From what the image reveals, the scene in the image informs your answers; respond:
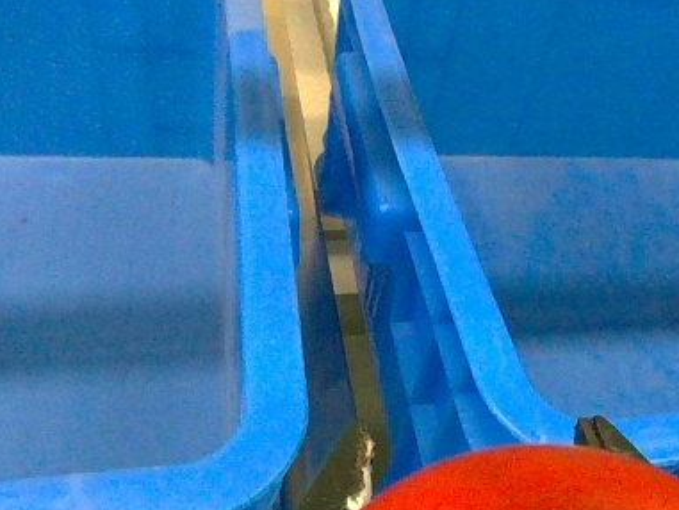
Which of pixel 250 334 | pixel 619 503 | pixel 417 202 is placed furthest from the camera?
pixel 417 202

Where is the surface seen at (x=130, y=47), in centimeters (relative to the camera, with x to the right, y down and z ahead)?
(-11.2, -11.2, 41.1)

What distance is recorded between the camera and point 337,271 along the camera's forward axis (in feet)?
1.360

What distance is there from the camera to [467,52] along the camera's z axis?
0.441m

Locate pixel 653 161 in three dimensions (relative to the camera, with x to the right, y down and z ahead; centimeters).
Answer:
(23.9, -7.1, 53.3)

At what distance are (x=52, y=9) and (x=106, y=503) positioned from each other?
0.314 m

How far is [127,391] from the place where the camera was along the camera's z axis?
36.1 centimetres

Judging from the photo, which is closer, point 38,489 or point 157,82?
point 38,489

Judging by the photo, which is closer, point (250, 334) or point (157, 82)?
point (250, 334)

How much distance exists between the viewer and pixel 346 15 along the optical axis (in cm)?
33.7

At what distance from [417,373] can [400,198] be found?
0.066 meters

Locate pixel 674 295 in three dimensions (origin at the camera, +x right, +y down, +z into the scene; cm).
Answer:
(21.7, 2.6, 44.7)

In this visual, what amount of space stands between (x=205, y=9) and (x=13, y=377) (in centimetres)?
21.0

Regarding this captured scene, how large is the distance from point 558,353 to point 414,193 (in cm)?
21.3

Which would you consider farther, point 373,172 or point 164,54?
point 164,54

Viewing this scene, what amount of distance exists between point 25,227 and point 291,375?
0.298 meters

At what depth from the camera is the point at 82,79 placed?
1.388 feet

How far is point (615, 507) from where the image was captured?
70 millimetres

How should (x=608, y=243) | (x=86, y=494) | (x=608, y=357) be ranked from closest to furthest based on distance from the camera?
(x=86, y=494), (x=608, y=357), (x=608, y=243)

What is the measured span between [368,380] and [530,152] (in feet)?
0.795

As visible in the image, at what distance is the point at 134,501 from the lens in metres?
0.151

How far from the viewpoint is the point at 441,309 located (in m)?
0.215

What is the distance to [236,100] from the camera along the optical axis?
0.263m
